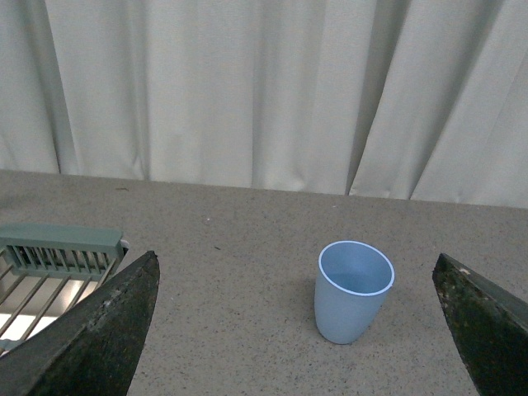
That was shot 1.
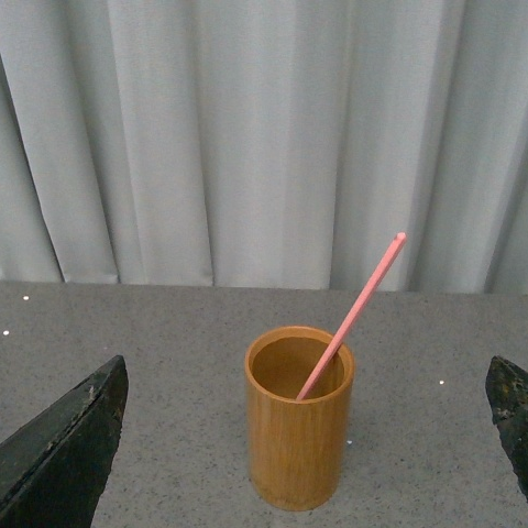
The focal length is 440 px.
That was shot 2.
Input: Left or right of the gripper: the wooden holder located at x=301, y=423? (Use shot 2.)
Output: right
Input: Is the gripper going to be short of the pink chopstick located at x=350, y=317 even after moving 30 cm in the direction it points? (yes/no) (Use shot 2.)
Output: no
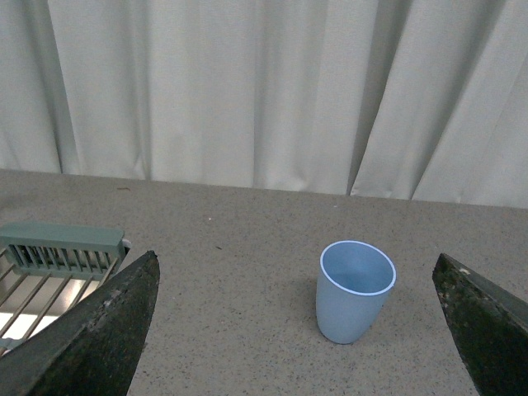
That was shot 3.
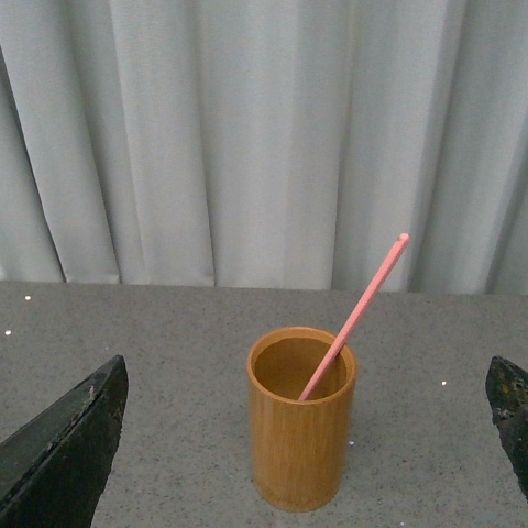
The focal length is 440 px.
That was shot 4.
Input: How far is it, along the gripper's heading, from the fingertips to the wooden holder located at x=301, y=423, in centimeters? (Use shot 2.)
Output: 12.6 cm
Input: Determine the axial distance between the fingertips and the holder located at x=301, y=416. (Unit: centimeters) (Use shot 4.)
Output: 12.6 cm
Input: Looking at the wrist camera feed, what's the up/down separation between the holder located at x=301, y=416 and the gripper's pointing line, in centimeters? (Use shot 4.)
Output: down: 16.0 cm
